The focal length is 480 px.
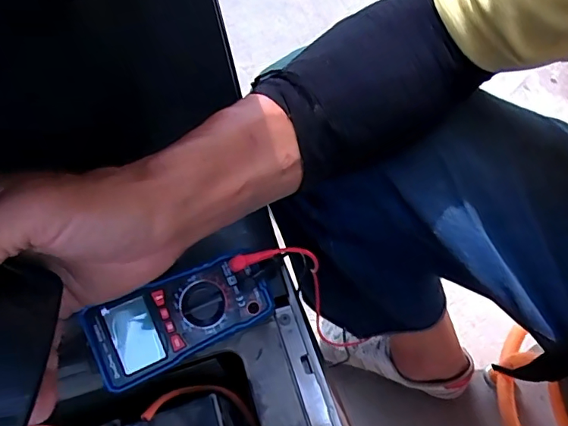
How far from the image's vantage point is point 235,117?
27.6 centimetres

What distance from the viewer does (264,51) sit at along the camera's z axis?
3.205ft

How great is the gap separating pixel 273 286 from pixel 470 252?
170 millimetres

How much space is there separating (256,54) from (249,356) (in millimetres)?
720

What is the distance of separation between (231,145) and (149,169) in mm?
47

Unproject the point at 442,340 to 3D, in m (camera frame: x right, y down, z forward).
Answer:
(0.193, 0.156, 0.588)

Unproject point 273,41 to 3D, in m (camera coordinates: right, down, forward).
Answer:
(-0.022, -0.350, 0.986)

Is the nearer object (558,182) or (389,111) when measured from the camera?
(389,111)

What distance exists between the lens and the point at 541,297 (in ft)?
1.282

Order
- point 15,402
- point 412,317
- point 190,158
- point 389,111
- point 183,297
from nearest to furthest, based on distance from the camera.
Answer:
point 15,402 < point 190,158 < point 389,111 < point 183,297 < point 412,317

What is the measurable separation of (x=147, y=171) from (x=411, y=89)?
0.181m

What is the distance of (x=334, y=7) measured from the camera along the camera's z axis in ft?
3.400

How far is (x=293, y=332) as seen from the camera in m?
0.417

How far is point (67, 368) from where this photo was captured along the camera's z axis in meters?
0.397

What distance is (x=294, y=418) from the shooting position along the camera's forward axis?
36.8cm

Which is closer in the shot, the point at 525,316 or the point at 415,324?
the point at 525,316

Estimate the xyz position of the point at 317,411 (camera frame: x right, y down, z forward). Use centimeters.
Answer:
(2.6, 15.6, 37.9)

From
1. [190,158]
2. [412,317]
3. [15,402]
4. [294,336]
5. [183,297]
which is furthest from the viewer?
[412,317]

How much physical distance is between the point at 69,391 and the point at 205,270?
0.145 meters

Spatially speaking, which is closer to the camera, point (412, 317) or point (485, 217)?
point (485, 217)

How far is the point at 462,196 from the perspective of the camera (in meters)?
0.386

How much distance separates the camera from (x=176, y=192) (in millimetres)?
248

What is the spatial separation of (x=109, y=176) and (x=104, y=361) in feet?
0.599
